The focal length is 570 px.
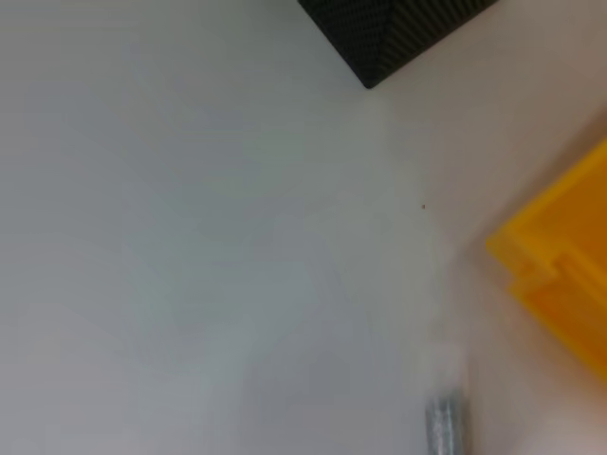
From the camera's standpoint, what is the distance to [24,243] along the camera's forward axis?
0.196 m

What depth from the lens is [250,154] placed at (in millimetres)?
204

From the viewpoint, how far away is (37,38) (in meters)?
0.211

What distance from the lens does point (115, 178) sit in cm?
20.1

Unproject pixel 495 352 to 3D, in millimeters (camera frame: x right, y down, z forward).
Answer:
(62, 41, 193)

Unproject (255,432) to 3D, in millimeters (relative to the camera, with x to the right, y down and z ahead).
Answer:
(-17, 66, 186)

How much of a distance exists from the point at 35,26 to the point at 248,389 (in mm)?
152

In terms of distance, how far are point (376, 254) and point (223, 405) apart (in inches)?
2.80

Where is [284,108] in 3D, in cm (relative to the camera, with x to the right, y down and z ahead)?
(-0.9, -4.4, 20.8)

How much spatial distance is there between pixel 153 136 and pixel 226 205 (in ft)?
0.119

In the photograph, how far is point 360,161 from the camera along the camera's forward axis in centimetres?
20.5

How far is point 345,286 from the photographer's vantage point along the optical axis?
7.71 inches

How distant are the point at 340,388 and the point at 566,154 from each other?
0.116m

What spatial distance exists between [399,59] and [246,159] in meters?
0.064

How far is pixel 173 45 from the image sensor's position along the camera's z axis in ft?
0.694

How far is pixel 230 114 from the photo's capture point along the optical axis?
0.679ft

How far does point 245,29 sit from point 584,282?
0.145 meters

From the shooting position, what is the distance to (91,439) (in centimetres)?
18.5
